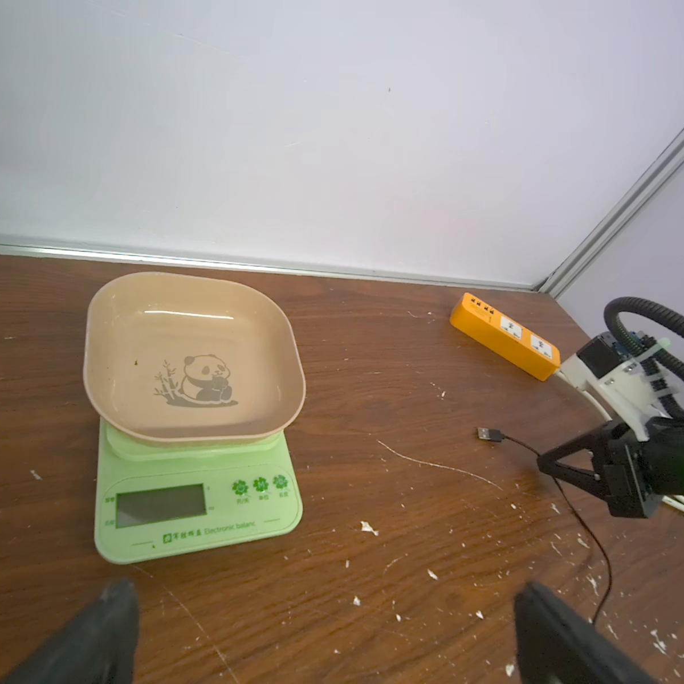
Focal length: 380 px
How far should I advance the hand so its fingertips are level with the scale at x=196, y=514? The scale: 12.2 cm.
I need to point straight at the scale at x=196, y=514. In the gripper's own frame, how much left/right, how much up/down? You'd move 8.1 cm left and 10.2 cm down.
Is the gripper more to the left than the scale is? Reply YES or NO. NO
